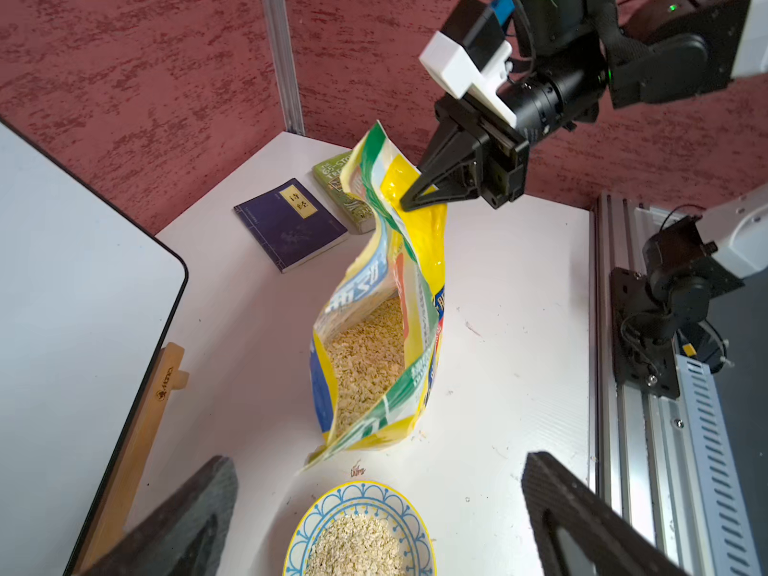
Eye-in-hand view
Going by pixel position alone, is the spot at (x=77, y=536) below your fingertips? yes
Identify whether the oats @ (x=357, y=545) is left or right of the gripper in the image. left
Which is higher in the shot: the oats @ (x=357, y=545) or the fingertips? the fingertips
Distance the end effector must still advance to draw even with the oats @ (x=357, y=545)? 3.7 in
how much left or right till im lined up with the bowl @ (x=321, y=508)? 2.0 in left
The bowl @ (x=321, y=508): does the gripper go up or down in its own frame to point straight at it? down
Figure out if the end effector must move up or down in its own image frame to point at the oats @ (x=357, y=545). down
